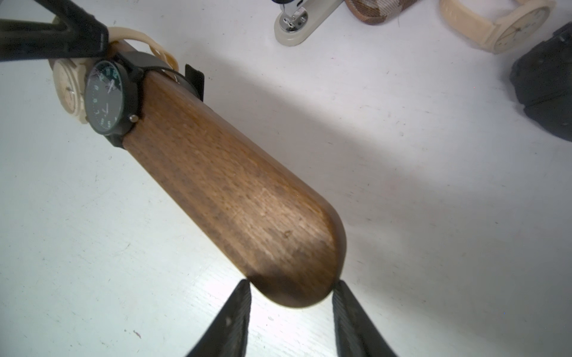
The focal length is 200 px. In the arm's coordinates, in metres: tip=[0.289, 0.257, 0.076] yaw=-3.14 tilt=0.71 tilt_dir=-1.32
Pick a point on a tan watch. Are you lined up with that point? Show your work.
Tan watch: pixel (70, 68)
Spot straight below the gripper: (289, 291)
Offset right in the picture ≈ -0.128 m
Offset up in the picture ≈ 0.111 m
Picture right, in the arm's axes = (cos(yaw), sin(yaw)) = (cos(-3.14), sin(-3.14)) = (-1.000, -0.002)
Picture up, in the arm's axes = (-sin(yaw), cos(yaw)) = (0.002, -1.000)
Move = offset right × picture right + offset up × picture up = -0.128 × (-1.000, -0.002) + 0.111 × (0.002, -1.000) = (0.128, -0.111) m
Goal = tip + move = (0.289, 0.257) + (0.128, -0.111) = (0.417, 0.146) m
Distance to move = √(0.128² + (-0.111)²) = 0.169 m
Lined up (within 0.02 m)? 0.169 ≥ 0.02, so no
